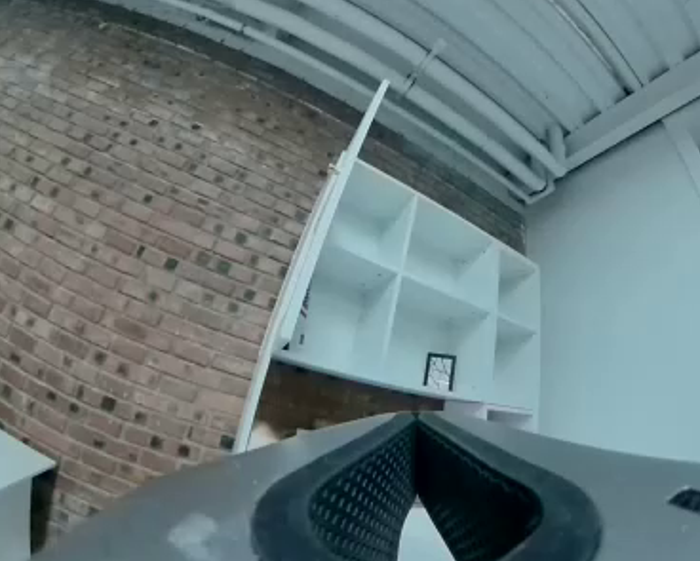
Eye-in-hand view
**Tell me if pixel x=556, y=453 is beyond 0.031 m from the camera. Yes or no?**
yes

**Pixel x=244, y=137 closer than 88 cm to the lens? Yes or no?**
no

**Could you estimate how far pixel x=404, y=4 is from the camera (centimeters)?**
109 cm

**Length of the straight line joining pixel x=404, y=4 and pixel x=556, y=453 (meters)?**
1.79 m

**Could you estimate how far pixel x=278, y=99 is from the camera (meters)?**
1.22 m

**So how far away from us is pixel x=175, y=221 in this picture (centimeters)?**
93 cm

